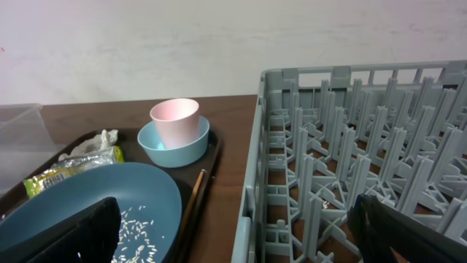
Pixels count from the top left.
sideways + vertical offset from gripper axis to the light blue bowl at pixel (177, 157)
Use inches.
Aligning the claw with the light blue bowl at pixel (177, 157) in gripper coordinates takes 3.3 in left and 4.6 in down.
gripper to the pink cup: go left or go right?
My answer: left.
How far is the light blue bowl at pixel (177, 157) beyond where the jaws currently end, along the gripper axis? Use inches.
The light blue bowl at pixel (177, 157) is 9.4 in ahead.
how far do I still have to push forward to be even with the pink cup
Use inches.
Roughly 9.5 in.
